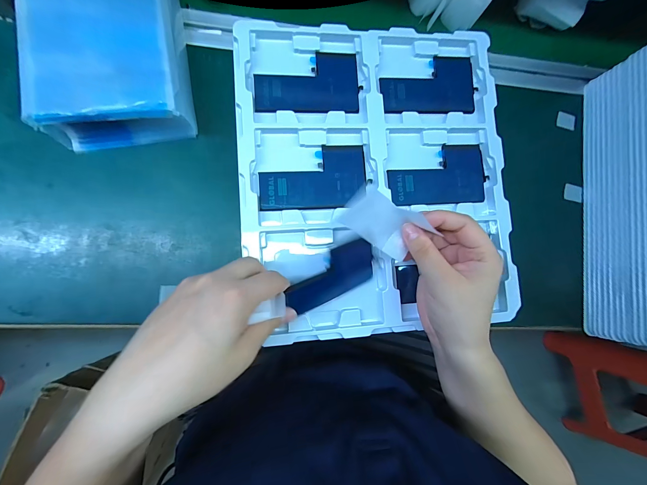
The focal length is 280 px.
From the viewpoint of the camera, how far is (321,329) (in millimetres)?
274

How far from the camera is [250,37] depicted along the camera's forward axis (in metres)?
0.287

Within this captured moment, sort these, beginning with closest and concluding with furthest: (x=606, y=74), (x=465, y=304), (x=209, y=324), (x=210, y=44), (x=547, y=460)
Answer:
1. (x=209, y=324)
2. (x=465, y=304)
3. (x=547, y=460)
4. (x=210, y=44)
5. (x=606, y=74)

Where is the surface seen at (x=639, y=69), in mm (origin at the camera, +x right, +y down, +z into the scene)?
(354, -194, 318)

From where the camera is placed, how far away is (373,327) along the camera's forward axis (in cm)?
27.9

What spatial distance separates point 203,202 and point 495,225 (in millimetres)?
312

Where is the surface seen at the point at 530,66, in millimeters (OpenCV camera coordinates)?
(314, -267, 431)

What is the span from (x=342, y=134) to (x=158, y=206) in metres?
0.205

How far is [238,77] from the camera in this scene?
282mm

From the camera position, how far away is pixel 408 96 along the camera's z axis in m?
0.311

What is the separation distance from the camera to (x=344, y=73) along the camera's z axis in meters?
0.305

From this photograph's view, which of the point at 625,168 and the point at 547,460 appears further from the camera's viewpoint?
the point at 625,168

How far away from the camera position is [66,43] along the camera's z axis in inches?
10.00

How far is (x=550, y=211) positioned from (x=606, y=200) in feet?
0.177

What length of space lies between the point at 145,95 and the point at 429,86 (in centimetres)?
29.0

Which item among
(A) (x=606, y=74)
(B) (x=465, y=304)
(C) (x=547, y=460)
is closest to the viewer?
(B) (x=465, y=304)

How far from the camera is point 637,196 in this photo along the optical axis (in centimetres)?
30.6

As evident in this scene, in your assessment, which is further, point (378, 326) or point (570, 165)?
point (570, 165)

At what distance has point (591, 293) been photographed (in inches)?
13.26

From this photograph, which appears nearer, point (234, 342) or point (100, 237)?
point (234, 342)

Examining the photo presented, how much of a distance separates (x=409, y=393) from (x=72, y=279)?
13.43 inches

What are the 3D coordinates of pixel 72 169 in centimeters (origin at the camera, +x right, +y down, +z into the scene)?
(-25.0, -7.3, 28.2)

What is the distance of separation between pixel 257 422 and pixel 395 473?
5.00 inches
